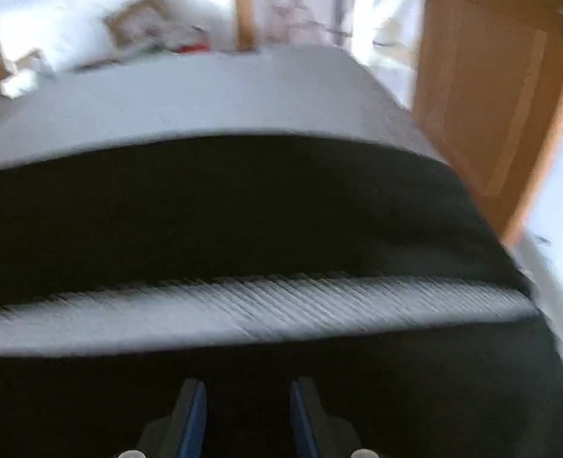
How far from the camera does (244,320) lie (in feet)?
0.609

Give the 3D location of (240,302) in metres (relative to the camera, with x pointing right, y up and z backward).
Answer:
(-0.022, -0.039, -0.194)

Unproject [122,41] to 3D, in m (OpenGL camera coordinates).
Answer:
(-0.523, 0.674, -1.069)

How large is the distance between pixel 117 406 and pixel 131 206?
148mm

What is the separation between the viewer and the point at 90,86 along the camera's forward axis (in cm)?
50.0

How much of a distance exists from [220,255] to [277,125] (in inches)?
7.58

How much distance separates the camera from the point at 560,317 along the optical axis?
2.999 ft

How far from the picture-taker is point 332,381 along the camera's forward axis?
0.162 meters

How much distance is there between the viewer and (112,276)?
0.205 metres

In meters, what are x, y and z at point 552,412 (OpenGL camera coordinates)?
(0.161, -0.094, -0.149)

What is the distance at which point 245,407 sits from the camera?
0.151m

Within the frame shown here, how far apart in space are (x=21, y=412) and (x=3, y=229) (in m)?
0.165

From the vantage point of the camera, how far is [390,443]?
0.140 m

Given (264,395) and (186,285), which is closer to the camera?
(264,395)

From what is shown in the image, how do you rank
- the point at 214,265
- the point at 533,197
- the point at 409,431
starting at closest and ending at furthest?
the point at 409,431
the point at 214,265
the point at 533,197

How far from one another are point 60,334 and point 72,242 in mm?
75

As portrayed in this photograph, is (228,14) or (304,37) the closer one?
(228,14)

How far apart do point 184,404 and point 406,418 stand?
0.112 m

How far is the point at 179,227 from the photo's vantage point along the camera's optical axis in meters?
0.235

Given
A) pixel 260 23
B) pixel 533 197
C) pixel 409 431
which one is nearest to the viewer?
pixel 409 431

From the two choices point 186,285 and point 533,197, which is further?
point 533,197

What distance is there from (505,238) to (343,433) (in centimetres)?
110.4

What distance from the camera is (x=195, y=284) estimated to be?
0.201m
